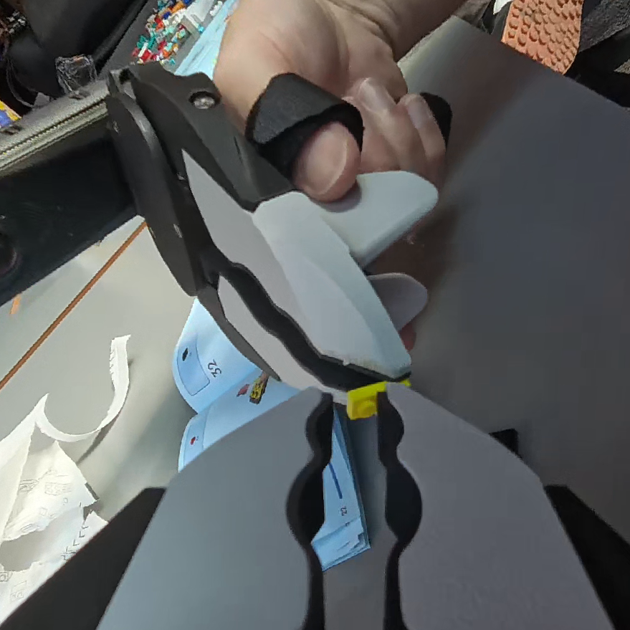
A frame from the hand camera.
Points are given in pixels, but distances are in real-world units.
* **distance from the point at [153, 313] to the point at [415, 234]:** 10.2 in
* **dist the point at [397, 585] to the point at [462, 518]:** 0.7 in
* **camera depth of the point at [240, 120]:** 8.2 in
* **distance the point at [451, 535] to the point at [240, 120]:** 6.5 in
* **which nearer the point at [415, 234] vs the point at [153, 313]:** the point at [415, 234]
